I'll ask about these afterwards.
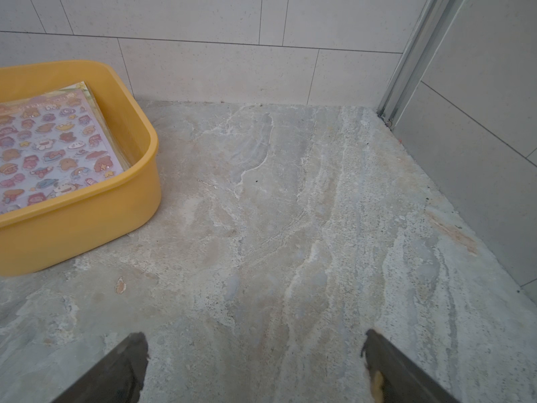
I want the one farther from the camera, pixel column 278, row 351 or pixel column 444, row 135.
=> pixel column 444, row 135
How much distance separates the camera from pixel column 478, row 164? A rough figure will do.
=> 306 millimeters
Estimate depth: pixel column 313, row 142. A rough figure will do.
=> 335 millimeters
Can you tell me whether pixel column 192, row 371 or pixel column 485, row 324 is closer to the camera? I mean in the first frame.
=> pixel column 192, row 371
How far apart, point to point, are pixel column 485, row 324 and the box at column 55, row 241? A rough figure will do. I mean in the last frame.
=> 334 millimeters
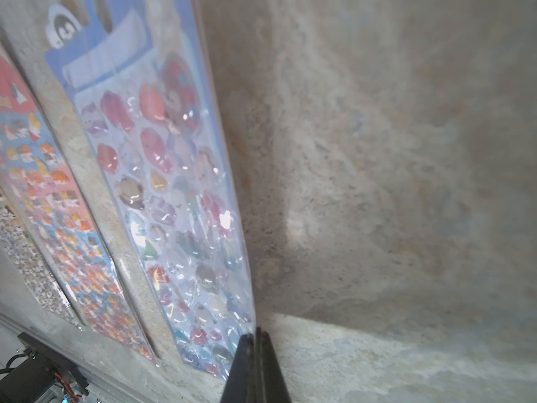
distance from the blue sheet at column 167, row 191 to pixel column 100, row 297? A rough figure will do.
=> 148 millimeters
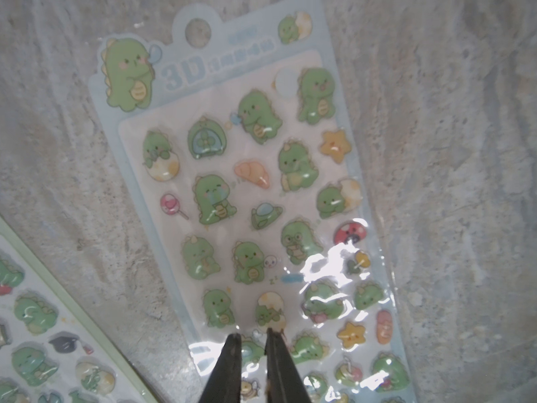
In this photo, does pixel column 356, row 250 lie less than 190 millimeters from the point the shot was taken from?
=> yes
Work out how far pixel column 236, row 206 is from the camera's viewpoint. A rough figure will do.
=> 96 millimeters
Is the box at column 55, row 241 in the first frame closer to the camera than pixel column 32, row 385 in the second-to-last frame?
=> yes
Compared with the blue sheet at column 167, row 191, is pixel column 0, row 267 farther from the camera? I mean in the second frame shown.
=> yes
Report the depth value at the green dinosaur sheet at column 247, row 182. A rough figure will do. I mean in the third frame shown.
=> 95 millimeters
